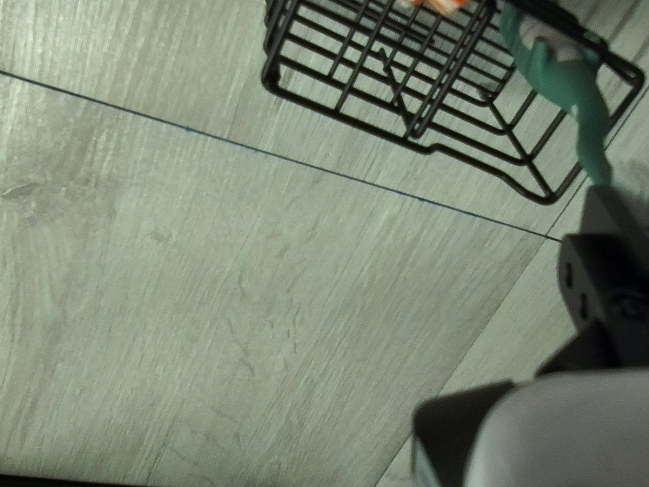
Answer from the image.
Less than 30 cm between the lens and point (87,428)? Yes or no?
No
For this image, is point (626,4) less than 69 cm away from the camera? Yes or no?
Yes
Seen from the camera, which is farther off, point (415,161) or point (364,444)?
That would be point (364,444).
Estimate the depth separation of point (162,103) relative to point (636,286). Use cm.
It's 19.0 cm farther away.
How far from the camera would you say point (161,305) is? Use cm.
Approximately 38.6 cm.
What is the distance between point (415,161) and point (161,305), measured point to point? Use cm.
Looks like 17.4 cm.
